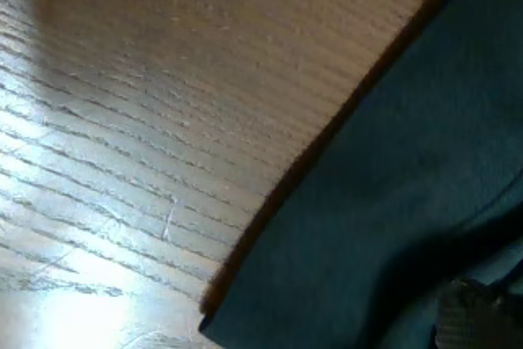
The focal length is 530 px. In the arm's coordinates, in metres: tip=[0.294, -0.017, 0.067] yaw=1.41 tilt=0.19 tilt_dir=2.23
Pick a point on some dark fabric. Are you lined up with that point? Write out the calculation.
Dark fabric: at (510, 170)
Where the gripper would land: (156, 149)
Error right in the image ~ 0.120 m
Error up in the image ~ -0.009 m
Image right, in the arm's axes = (cos(yaw), sin(yaw)) = (cos(1.41), sin(1.41)) = (0.160, 0.987)
Image up, in the arm's axes = (-sin(yaw), cos(yaw)) = (-0.987, 0.160)
Move = error right * image right + error up * image up = 0.120 * (0.160, 0.987) + (-0.009) * (-0.987, 0.160) = (0.028, 0.117) m
Goal = tip + move = (0.294, -0.017) + (0.028, 0.117) = (0.322, 0.100) m
Length of the move = sqrt(0.028**2 + 0.117**2) = 0.120 m
Lined up (within 0.02 m)? 0.120 >= 0.02, so no
